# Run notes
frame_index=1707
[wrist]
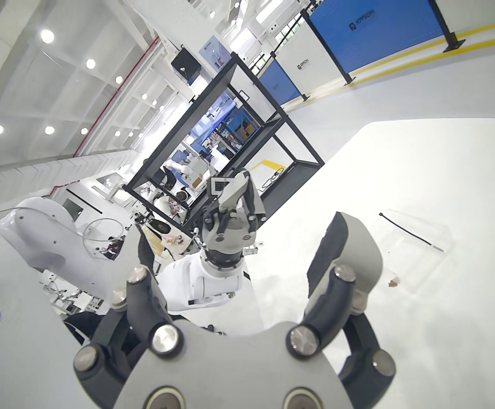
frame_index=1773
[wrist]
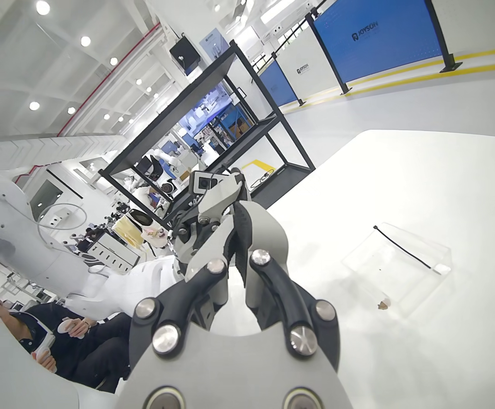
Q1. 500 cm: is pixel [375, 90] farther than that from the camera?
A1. no

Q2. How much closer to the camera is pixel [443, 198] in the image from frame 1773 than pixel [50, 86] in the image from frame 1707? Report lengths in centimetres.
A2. 211 cm

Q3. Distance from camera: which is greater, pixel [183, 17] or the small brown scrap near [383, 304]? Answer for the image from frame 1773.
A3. pixel [183, 17]

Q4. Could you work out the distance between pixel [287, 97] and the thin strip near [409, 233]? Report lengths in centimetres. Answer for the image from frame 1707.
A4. 395 cm

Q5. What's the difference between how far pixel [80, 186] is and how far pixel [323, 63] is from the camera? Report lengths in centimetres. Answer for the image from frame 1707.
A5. 83 cm

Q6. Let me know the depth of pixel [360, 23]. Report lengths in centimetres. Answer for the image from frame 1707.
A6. 207 cm

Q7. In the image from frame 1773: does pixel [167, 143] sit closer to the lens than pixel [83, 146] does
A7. yes

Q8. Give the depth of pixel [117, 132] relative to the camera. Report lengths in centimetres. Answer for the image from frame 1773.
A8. 462 cm

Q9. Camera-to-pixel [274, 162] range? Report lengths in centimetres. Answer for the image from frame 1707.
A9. 247 cm

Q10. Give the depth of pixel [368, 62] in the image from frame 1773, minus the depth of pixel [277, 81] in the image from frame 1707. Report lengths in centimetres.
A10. -120 cm

